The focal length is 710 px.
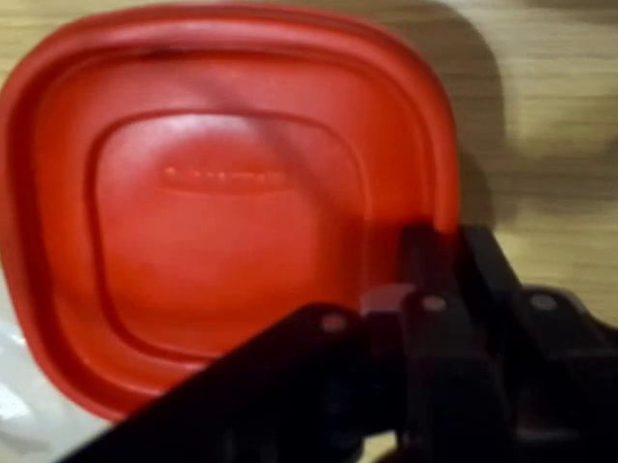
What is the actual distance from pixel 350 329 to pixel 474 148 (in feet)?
0.44

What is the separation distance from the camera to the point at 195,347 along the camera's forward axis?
0.632ft

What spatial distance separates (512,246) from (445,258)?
0.11 m

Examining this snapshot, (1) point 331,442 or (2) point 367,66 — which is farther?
(2) point 367,66

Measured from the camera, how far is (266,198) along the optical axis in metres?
0.17

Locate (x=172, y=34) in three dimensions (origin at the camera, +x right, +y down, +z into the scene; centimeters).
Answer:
(-3.0, -4.3, 15.3)

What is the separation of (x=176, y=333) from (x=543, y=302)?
10.1 cm

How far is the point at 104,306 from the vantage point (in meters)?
0.19

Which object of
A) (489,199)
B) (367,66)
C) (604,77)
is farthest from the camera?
(489,199)

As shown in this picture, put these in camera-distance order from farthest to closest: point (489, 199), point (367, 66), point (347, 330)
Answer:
point (489, 199)
point (367, 66)
point (347, 330)

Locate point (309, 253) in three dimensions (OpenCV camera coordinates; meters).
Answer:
(0.000, 0.005, 0.177)

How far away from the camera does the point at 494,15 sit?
0.22 m

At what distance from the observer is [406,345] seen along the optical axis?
0.11m

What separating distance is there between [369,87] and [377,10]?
0.251ft

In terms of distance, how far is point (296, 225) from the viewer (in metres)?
0.17

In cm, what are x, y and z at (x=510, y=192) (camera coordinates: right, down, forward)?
(6.8, -1.3, 24.0)

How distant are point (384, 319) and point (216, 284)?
0.211ft

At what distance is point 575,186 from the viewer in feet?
0.77

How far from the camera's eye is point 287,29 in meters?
0.15

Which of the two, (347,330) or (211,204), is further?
(211,204)

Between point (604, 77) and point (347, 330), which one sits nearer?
point (347, 330)

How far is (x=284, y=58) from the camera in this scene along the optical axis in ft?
0.52

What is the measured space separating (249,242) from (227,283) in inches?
0.52
